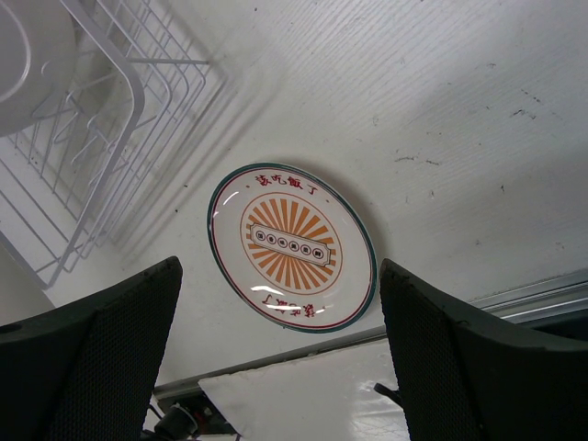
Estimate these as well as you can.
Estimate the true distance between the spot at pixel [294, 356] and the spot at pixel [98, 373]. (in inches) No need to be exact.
16 in
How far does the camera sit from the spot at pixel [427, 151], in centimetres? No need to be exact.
28 cm
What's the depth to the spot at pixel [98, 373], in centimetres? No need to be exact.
9 cm
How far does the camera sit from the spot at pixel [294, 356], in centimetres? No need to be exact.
48 cm
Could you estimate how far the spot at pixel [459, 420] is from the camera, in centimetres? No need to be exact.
8 cm
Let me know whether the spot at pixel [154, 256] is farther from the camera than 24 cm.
yes
